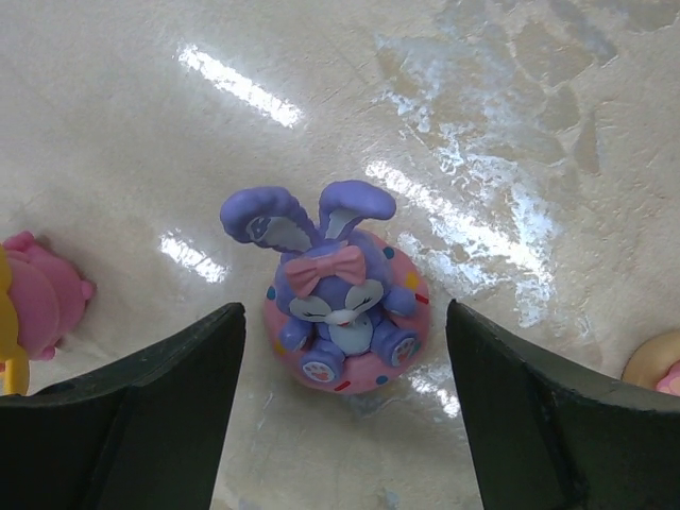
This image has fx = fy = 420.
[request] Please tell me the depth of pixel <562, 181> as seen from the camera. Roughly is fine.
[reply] about 6 inches
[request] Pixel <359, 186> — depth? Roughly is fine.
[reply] about 4 inches
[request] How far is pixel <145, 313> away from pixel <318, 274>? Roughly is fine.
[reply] about 4 inches
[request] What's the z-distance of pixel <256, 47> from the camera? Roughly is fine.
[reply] about 6 inches
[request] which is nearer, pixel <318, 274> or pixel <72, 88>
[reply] pixel <318, 274>
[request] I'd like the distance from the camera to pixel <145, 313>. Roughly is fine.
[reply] about 7 inches
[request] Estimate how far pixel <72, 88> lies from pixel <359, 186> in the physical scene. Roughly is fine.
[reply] about 5 inches
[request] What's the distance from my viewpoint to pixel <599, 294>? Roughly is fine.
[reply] about 7 inches
